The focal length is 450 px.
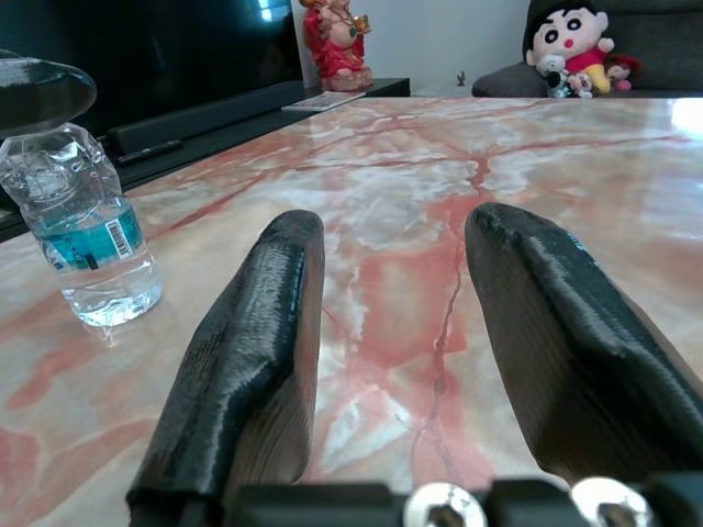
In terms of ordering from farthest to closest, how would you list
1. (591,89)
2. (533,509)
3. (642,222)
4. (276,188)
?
(591,89) > (276,188) > (642,222) > (533,509)

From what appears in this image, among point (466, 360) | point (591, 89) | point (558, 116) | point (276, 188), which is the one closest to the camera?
point (466, 360)

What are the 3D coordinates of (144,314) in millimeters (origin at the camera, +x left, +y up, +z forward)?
(123, -34, 268)

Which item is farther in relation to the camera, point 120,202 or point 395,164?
point 395,164

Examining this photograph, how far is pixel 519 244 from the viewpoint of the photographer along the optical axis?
0.238ft

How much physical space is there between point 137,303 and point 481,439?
19.9 cm

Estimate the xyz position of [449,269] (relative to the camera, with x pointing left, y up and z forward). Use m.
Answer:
(-0.060, -0.007, 0.268)

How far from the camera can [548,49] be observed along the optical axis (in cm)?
157.2

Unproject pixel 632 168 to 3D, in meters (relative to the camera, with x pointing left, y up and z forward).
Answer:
(-0.237, 0.074, 0.371)

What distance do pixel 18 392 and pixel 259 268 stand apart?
22.4 cm

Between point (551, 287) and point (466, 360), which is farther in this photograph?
point (466, 360)

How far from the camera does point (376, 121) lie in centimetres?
62.4

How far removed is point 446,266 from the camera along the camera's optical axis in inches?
10.65

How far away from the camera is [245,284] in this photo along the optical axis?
66mm

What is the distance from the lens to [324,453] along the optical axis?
0.169 m

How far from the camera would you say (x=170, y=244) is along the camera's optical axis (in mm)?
350

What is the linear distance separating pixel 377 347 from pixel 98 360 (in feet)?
0.482

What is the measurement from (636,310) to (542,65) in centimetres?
178.5

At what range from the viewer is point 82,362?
235 mm

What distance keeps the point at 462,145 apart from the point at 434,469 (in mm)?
381

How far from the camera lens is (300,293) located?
65mm

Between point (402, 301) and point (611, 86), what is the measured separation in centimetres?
169.5
